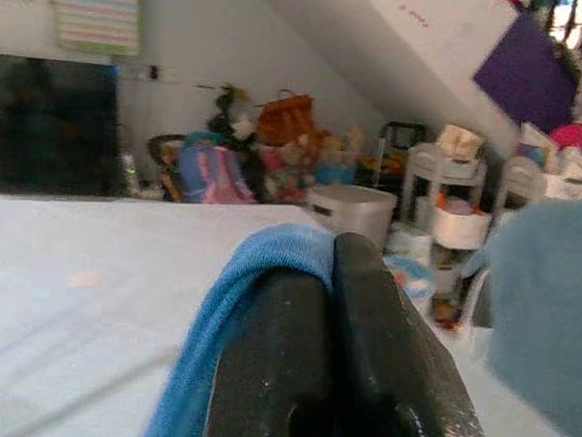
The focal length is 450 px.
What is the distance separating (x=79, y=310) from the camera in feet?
1.45

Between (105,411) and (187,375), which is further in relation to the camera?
(105,411)

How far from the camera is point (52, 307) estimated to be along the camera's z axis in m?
0.44

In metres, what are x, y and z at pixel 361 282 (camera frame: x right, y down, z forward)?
(0.012, 0.011, 0.075)

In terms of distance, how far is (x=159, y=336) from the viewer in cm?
41.1

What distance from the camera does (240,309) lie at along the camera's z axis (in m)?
0.08

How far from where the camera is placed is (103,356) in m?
0.37

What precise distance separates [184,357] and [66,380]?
0.31 m

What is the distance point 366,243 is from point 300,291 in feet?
0.09

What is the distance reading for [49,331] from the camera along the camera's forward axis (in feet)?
1.32

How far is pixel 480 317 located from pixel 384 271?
86.7 cm

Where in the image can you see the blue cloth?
[224, 335]

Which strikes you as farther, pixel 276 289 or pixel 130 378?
pixel 130 378

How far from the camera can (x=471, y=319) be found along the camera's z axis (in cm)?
86.4

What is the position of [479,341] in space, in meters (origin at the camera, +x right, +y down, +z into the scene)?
(0.358, 0.235, 0.852)

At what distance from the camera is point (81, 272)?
53.4 cm

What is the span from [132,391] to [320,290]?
0.31 metres

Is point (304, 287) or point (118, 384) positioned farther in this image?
point (118, 384)
